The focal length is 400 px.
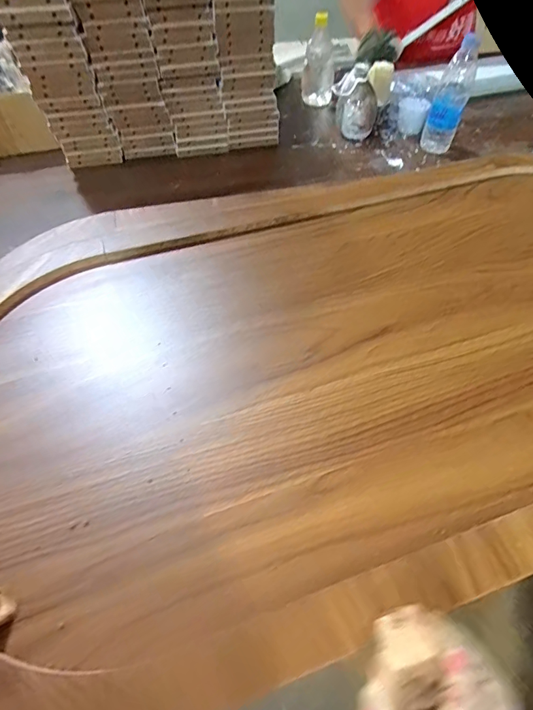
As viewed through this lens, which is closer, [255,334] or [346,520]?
[346,520]

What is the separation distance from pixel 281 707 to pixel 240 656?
2.976 feet

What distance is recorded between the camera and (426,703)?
24.7cm

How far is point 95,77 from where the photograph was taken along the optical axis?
72.8cm

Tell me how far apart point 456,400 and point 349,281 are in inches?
7.75

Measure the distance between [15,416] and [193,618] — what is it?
269 mm

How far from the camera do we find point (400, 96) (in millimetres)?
877

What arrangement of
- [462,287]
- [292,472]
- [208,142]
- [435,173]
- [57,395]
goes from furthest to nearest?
[208,142] → [435,173] → [462,287] → [57,395] → [292,472]

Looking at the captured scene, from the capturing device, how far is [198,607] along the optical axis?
1.035 ft

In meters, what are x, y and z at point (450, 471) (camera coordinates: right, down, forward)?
(0.171, 0.109, 0.374)

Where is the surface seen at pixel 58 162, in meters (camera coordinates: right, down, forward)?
(-0.448, -0.415, 0.865)

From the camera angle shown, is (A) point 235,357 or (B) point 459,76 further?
(B) point 459,76

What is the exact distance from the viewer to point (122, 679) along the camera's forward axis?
289 millimetres

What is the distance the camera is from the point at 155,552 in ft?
1.11

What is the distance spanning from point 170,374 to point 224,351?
0.213 feet

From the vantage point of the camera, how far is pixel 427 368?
0.44 metres

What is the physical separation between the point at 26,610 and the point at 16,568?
0.04 metres

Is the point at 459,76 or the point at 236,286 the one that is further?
the point at 459,76

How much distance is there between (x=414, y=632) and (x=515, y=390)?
0.887ft

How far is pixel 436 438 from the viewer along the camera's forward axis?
0.39m

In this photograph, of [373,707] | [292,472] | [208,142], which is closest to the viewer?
[373,707]

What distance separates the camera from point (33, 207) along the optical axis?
83.3 centimetres

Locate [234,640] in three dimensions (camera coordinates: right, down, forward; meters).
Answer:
(-0.024, 0.215, 0.302)
